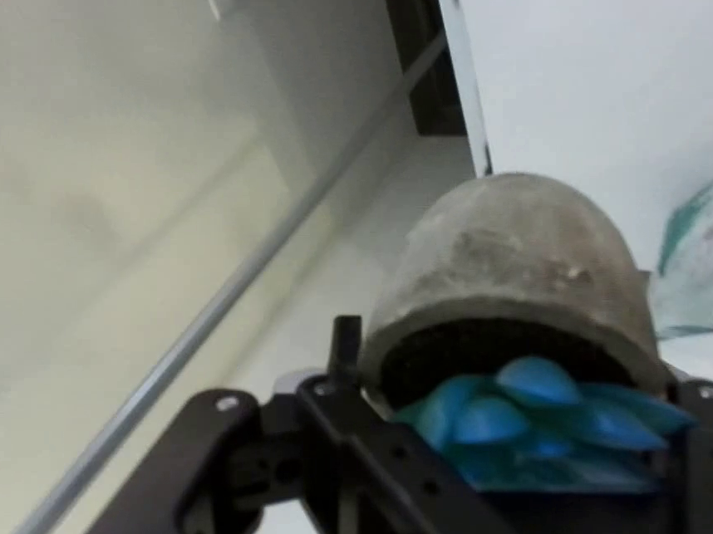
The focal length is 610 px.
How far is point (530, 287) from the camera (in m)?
0.107
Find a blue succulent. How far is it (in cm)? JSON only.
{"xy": [538, 433], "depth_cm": 10.3}
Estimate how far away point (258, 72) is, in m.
0.865
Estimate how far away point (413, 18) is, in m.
1.117
